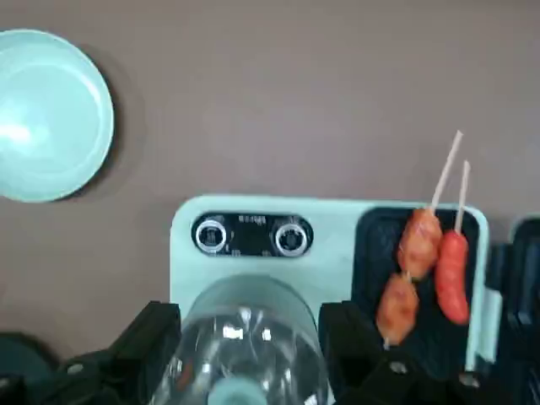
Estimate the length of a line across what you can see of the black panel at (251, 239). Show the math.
Actual size ≈ 4.8 cm
Endpoints: (251, 256), (252, 213)
Size in the image = √((252 - 251)² + (256 - 213)²) = 43 px
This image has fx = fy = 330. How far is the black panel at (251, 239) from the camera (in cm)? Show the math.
Distance from the camera = focal length × actual size / size in the image = 330 × 4.8 / 43 = 36.8 cm
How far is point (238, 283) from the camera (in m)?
0.342
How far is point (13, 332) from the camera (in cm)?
43.3
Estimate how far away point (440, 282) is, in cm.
34.7
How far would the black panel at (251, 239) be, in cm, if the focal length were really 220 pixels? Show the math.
Distance from the camera = focal length × actual size / size in the image = 220 × 4.8 / 43 = 24.6 cm
